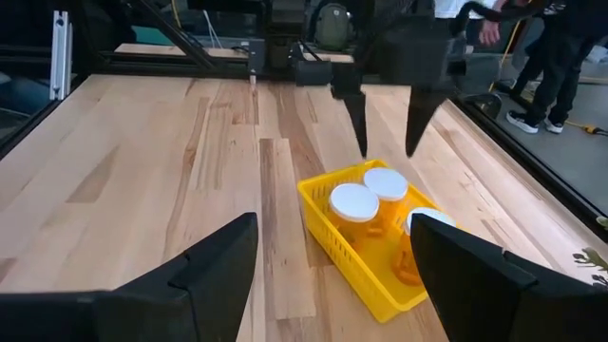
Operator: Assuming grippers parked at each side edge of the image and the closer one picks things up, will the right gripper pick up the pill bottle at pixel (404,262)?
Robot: Yes
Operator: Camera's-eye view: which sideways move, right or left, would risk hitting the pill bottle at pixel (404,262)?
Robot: Right
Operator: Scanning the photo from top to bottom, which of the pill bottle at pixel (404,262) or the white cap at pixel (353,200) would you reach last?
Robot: The pill bottle
